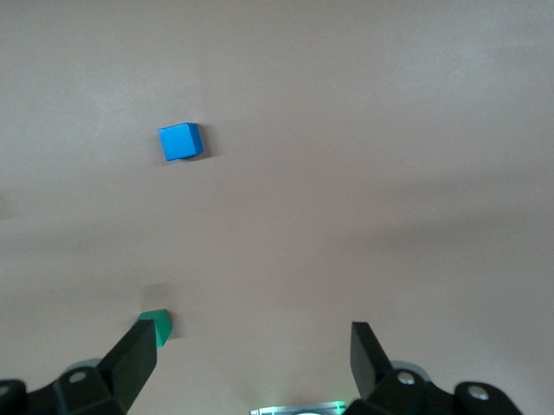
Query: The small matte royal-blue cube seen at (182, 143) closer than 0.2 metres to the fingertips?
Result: no
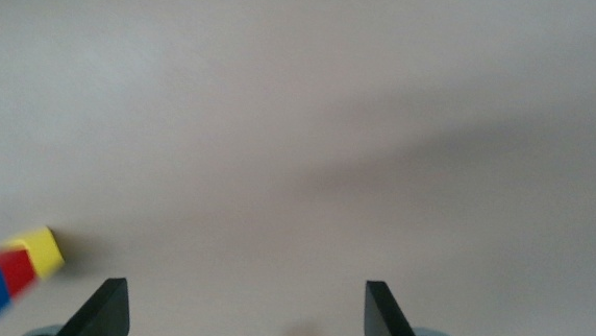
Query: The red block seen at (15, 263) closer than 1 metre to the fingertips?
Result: yes
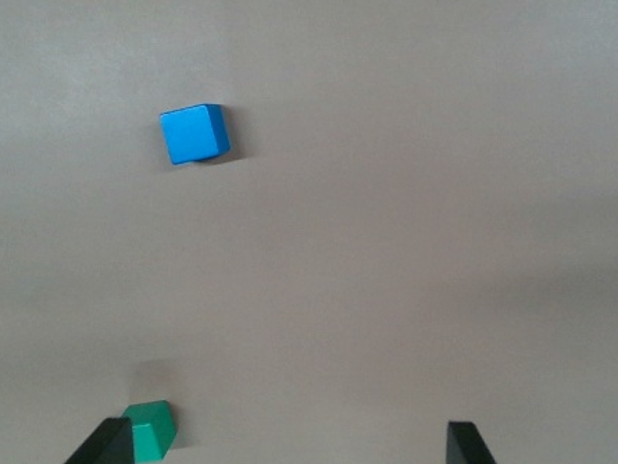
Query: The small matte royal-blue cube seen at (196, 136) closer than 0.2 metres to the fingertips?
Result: no
